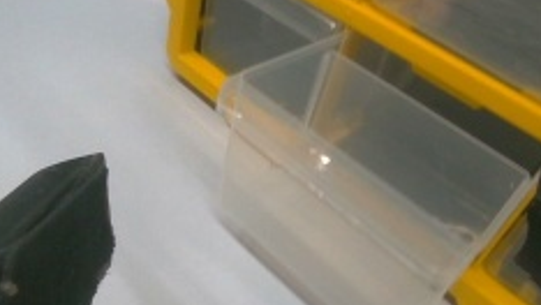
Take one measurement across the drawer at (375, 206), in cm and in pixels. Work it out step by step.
Real span ≈ 11.5 cm
Endpoints: (224, 85), (460, 274)
Apparent span = √((460 − 224)² + (274 − 85)²) = 302 px
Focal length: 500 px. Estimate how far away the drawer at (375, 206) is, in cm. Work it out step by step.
Distance from the camera = focal length × real span ÷ apparent span = 500 × 11.5 ÷ 302 = 19.0 cm
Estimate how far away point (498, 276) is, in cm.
26.2
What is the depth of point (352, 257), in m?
0.207
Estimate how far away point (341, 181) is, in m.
0.183
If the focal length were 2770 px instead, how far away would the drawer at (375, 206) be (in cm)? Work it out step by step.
Distance from the camera = focal length × real span ÷ apparent span = 2770 × 11.5 ÷ 302 = 105.5 cm
